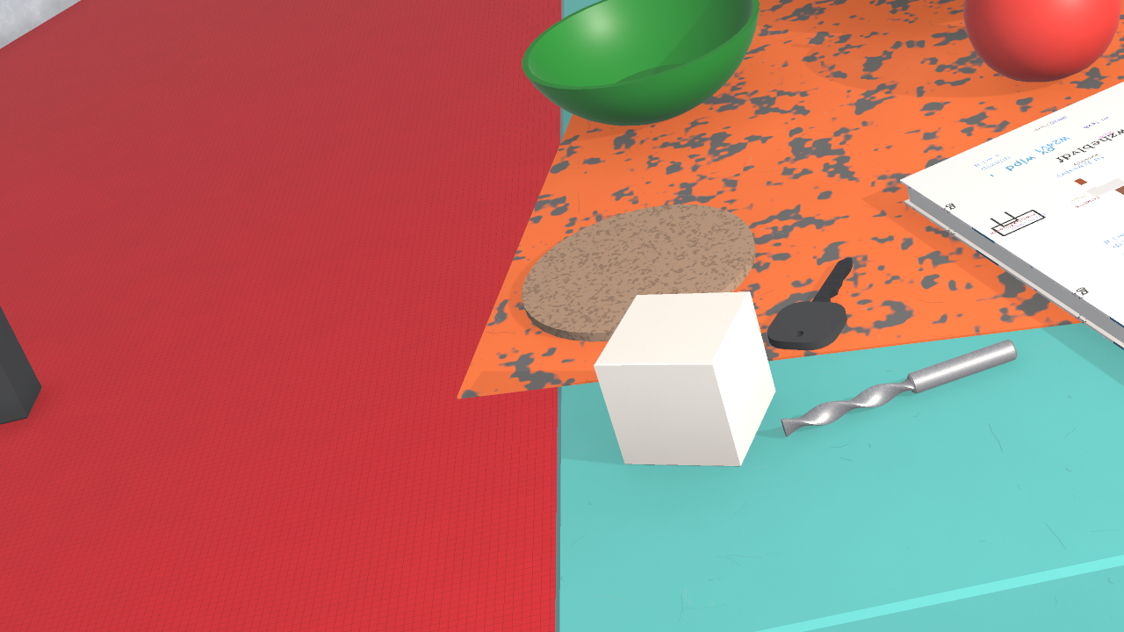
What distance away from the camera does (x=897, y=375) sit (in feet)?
1.95

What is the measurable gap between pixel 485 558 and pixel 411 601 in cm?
8.2

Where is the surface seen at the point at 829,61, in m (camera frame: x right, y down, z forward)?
(0.126, -0.120, 0.825)

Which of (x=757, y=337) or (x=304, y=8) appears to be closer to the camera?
(x=757, y=337)

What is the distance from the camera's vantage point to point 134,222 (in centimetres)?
263.3

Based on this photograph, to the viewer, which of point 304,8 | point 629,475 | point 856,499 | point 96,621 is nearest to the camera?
point 856,499

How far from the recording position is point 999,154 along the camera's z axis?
0.68 metres

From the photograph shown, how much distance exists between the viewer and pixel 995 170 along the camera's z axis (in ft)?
2.21

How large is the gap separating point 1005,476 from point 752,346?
9.7 cm

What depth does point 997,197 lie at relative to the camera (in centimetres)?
65.5

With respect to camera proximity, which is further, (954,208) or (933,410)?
(954,208)

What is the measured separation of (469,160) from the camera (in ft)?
8.17

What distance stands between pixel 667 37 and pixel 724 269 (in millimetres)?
226

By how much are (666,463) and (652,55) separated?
334mm

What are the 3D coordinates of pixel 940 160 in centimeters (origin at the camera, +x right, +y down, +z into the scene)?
(15.4, -6.4, 71.4)

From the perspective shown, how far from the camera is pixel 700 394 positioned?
56.4 centimetres

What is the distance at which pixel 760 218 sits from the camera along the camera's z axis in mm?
714

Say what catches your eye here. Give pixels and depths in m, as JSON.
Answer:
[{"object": "key", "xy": [812, 316], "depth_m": 0.634}, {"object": "coaster", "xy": [633, 264], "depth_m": 0.702}]
